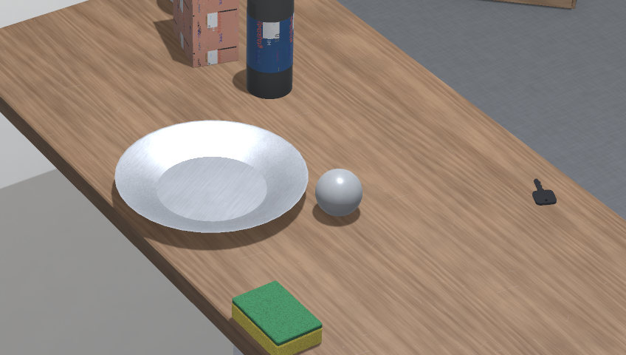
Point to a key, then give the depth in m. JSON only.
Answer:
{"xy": [543, 195], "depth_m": 2.651}

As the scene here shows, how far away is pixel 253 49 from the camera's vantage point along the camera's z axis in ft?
9.121

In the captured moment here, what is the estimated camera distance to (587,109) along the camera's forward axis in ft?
14.831

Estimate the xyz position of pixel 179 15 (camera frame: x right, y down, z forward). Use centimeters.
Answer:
(-17.7, -21.4, 289.4)

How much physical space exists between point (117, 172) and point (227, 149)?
153mm

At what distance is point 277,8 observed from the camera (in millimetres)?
2737

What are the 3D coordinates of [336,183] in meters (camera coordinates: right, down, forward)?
(0.027, 0.007, 2.577)

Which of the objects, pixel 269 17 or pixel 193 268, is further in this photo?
pixel 269 17

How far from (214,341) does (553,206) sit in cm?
113.2

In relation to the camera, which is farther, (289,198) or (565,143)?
(565,143)

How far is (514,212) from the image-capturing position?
8.618 ft

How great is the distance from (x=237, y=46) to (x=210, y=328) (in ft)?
2.840

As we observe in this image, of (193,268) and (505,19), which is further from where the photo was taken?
(505,19)

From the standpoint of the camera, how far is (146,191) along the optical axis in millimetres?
2630

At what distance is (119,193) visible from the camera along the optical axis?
102.27 inches

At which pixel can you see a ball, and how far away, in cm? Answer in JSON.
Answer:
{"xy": [339, 192], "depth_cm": 257.5}

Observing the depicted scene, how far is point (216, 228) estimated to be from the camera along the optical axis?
2.561 meters

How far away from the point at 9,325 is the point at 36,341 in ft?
0.218

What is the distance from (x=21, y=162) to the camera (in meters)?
3.204
